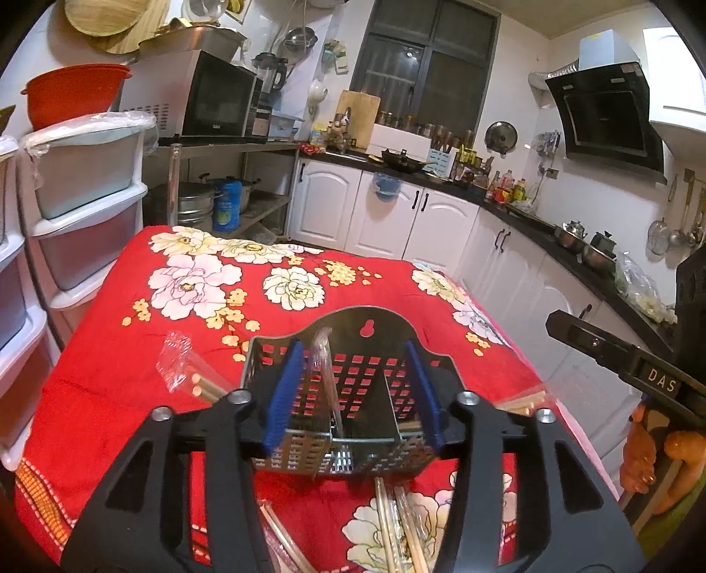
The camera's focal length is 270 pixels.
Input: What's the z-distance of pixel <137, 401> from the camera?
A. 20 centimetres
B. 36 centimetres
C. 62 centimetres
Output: A
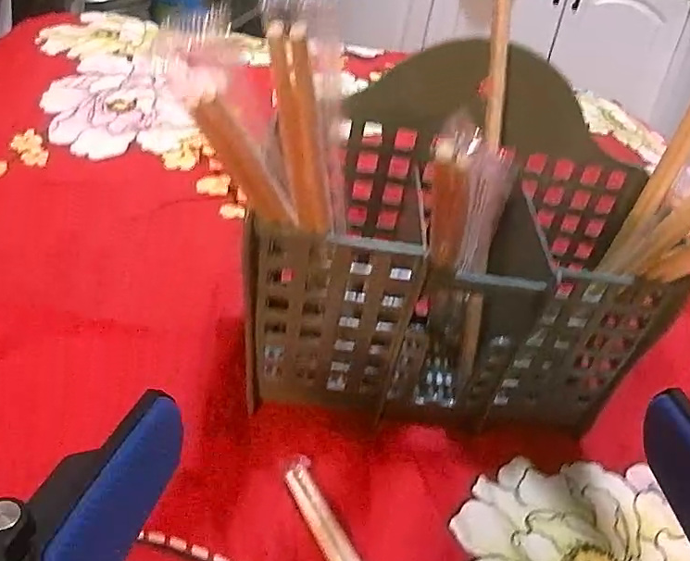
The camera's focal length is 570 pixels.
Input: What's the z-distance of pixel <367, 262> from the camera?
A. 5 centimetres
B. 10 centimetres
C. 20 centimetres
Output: C
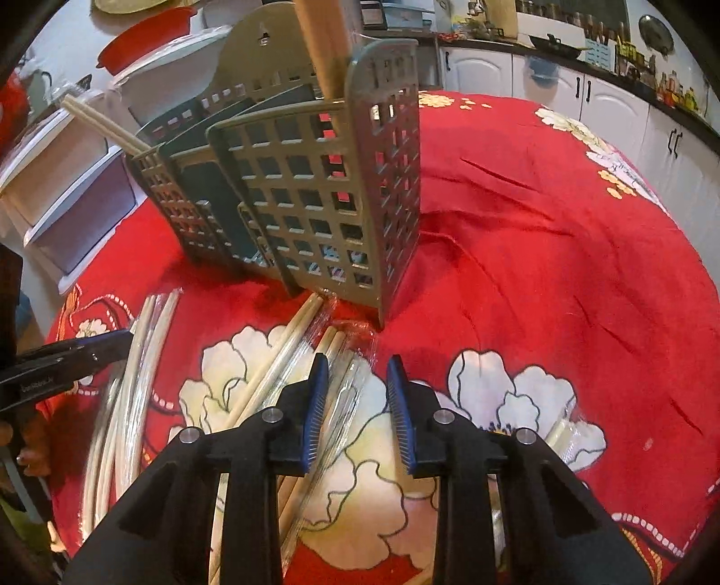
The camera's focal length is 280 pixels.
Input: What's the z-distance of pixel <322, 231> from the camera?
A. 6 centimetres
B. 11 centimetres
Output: B
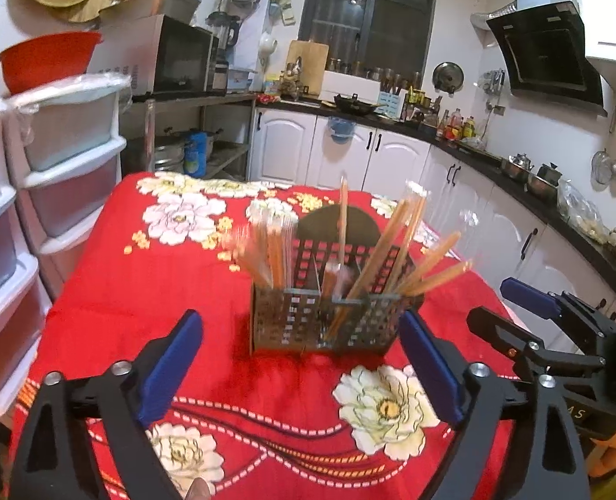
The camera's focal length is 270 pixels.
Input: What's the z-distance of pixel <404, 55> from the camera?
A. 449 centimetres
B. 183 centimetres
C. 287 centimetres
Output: B
